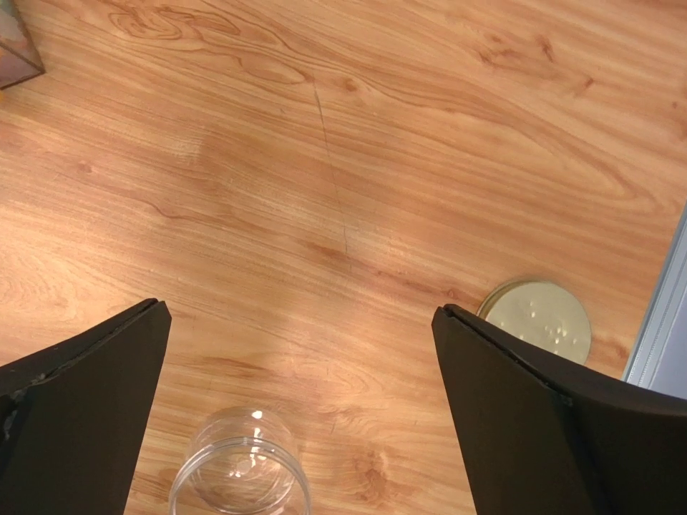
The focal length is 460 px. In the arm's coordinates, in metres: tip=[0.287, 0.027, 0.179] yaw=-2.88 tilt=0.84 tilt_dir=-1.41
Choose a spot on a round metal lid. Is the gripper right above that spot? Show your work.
Round metal lid: at (531, 308)
Spot straight below the gripper: (276, 269)
Gap right in the picture ≈ 0.179 m
Gap up in the picture ≈ -0.029 m
Picture right, in the arm's axes = (cos(yaw), sin(yaw)) = (cos(-2.88), sin(-2.88)) = (-0.966, -0.259)
Picture up, in the arm's axes = (-sin(yaw), cos(yaw)) = (0.259, -0.966)
Move = gap right × picture right + gap up × picture up = 0.179 × (-0.966, -0.259) + (-0.029) × (0.259, -0.966) = (-0.180, -0.018) m
Goal = tip + move = (0.287, 0.027) + (-0.180, -0.018) = (0.107, 0.009) m
Length of the move = √((-0.180)² + (-0.018)²) = 0.181 m
Lined up (within 0.02 m)? 0.181 ≥ 0.02, so no
